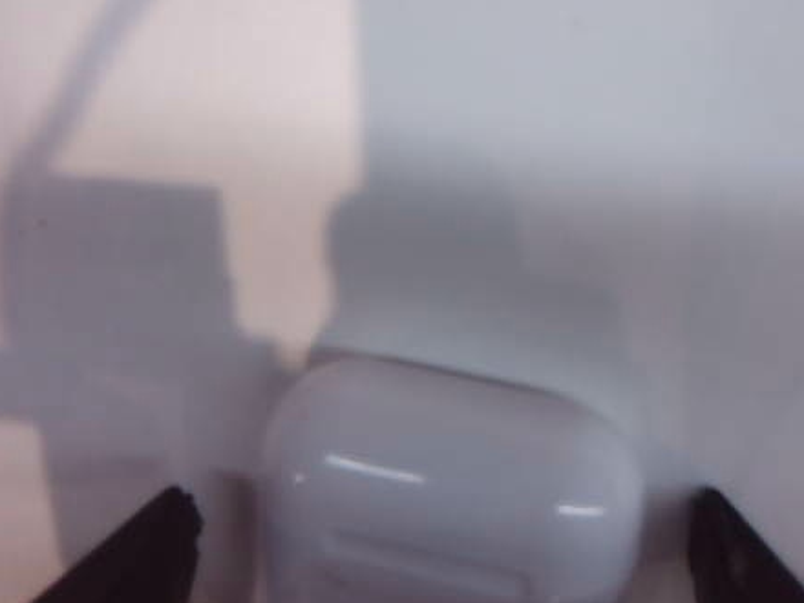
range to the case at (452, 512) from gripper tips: 0.9 cm.
